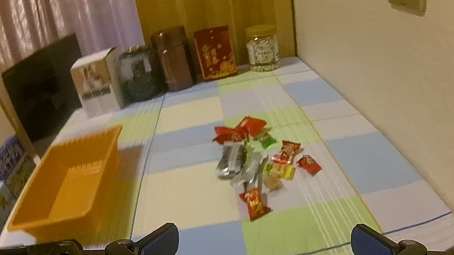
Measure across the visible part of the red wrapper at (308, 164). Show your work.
True span ≈ 3.5 cm
Edges: (301, 157), (316, 172)
Apparent span = √((316 - 301)² + (172 - 157)²) = 21 px
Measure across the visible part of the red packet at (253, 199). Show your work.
True span ≈ 4.2 cm
Edges: (249, 190), (261, 216)
Apparent span = √((261 - 249)² + (216 - 190)²) = 29 px
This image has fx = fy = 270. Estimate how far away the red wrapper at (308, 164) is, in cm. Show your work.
Depth = focal length × true span / apparent span = 270 × 3.5 / 21 = 45.0 cm
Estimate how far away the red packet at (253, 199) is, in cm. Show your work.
Depth = focal length × true span / apparent span = 270 × 4.2 / 29 = 39.1 cm
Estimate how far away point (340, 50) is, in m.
0.575
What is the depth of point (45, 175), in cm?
43.5
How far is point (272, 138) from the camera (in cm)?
50.2
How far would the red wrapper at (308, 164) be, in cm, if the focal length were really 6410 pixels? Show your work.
Depth = focal length × true span / apparent span = 6410 × 3.5 / 21 = 1068.3 cm
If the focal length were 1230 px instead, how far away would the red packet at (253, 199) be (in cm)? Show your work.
Depth = focal length × true span / apparent span = 1230 × 4.2 / 29 = 178.1 cm
